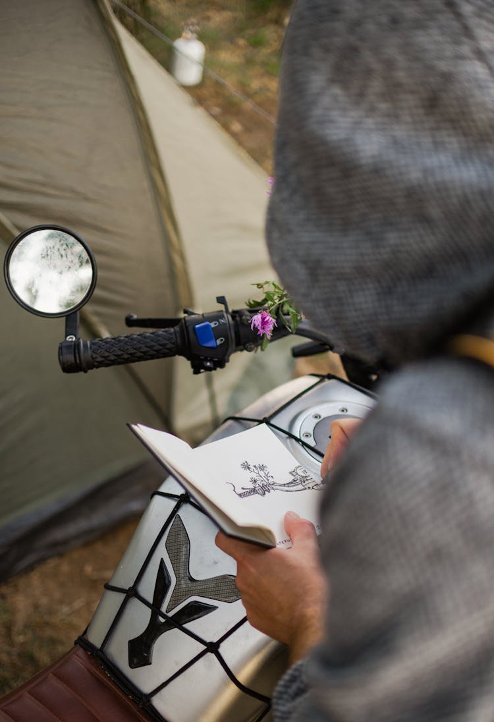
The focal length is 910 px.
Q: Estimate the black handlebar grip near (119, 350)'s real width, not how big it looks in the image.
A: About 2.9 cm.
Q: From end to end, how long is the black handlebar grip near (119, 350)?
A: About 12.7 cm.
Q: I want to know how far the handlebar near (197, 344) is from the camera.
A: About 96.0 cm.
